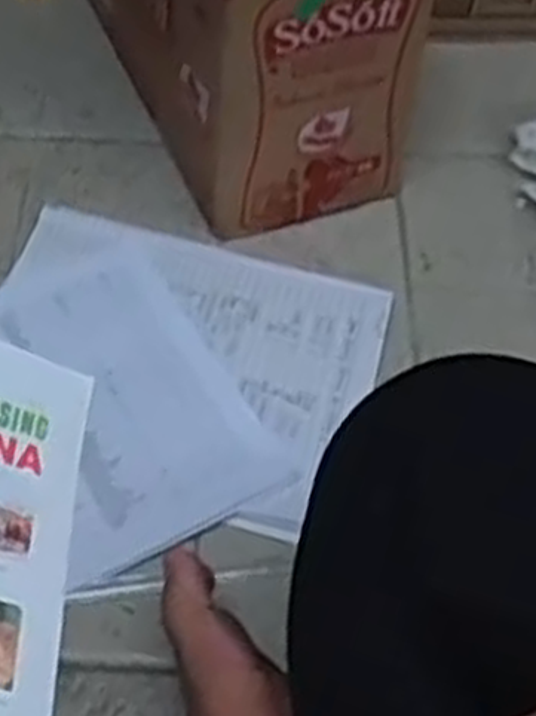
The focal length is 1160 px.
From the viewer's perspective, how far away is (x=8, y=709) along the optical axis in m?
0.24

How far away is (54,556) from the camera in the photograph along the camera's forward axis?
26.0 centimetres

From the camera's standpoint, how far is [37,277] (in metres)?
0.73

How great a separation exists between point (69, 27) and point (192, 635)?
53.6cm

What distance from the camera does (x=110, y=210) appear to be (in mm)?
782

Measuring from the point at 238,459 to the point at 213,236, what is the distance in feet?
0.56

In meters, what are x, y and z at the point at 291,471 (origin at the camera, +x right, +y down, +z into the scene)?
(0.013, 0.064, 0.667)

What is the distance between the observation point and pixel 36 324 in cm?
71.1

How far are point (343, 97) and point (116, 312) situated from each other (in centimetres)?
19.5

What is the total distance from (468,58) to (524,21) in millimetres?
50

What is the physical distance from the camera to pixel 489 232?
792 millimetres

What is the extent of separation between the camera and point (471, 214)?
802mm

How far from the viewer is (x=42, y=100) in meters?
0.84

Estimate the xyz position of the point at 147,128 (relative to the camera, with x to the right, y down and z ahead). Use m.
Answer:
(-0.088, -0.168, 0.835)

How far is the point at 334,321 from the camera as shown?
735mm

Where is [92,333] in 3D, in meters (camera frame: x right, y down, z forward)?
(-0.108, -0.015, 0.708)
